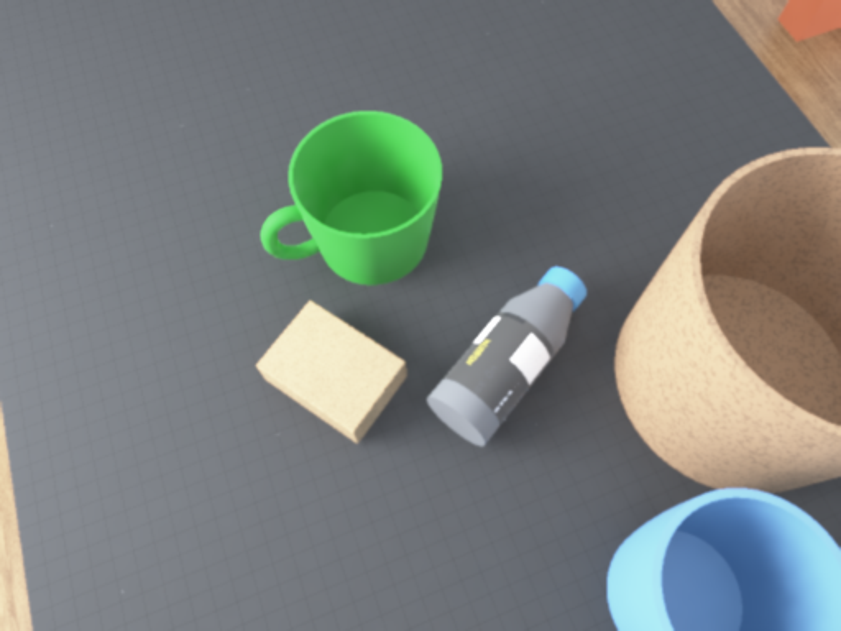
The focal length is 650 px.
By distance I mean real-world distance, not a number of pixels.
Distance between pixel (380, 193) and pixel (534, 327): 17.0 centimeters
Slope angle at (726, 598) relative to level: 0 deg
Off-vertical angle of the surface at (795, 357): 90 deg
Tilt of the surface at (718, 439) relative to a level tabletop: 89 deg
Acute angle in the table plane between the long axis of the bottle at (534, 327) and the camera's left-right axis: 51 deg
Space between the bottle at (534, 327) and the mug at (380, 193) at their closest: 7.1 centimeters
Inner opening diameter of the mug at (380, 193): 9.3 centimeters
